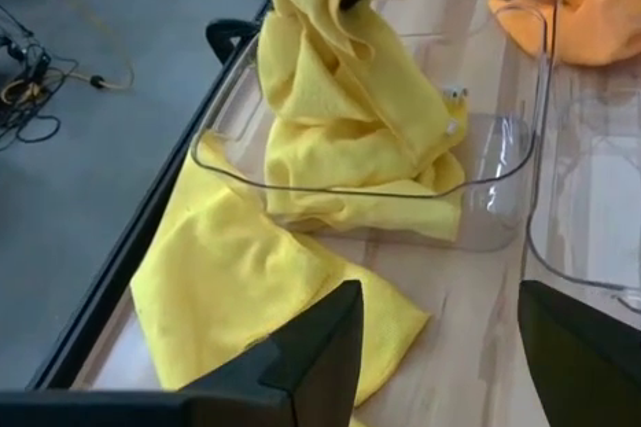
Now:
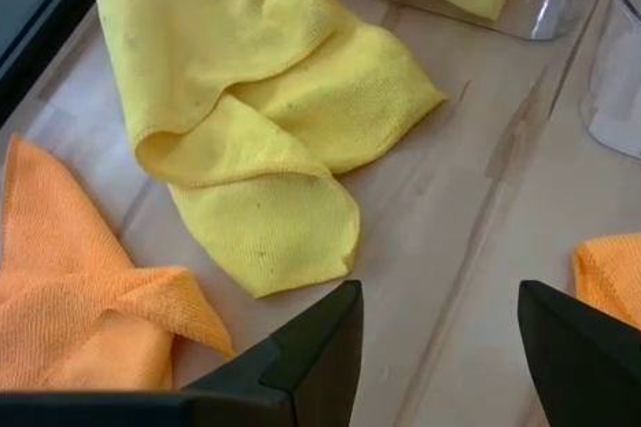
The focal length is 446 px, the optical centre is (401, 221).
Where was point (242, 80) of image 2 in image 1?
[258, 336]
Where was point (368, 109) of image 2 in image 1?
[368, 343]
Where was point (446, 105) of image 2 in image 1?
[432, 320]
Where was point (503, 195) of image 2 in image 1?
[499, 396]
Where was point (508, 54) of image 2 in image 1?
[472, 265]
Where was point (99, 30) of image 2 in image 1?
[135, 315]
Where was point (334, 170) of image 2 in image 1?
hidden
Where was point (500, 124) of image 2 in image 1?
[480, 329]
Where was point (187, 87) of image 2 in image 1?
[213, 352]
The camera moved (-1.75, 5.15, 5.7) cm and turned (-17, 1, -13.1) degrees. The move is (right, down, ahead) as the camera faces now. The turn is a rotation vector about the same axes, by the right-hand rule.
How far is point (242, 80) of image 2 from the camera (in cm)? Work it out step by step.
In image 1: (258, 336)
Lens distortion: small
With the camera's turn undone = (258, 336) rotated by (17, -1, 13.1) degrees = (245, 167)
Disparity in y = 167 - 80 = 87 px
Pixels from centre = 167 - 221 = -54 px
Depth = (focal length * move down - pixels from centre * move ahead) / disparity = (446 * 5.15 - (-54) * 5.7) / 87 = (2296.9 - (-307.8)) / 87 = 2604.7 / 87 = 29.9 cm
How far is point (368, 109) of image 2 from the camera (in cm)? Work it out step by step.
In image 1: (368, 343)
Lens distortion: small
With the camera's turn undone = (368, 343) rotated by (17, -1, 13.1) degrees = (350, 198)
Disparity in y = 198 - 109 = 89 px
Pixels from centre = 198 - 221 = -23 px
Depth = (focal length * move down - pixels from centre * move ahead) / disparity = (446 * 5.15 - (-23) * 5.7) / 89 = (2296.9 - (-131.1)) / 89 = 2428 / 89 = 27.3 cm
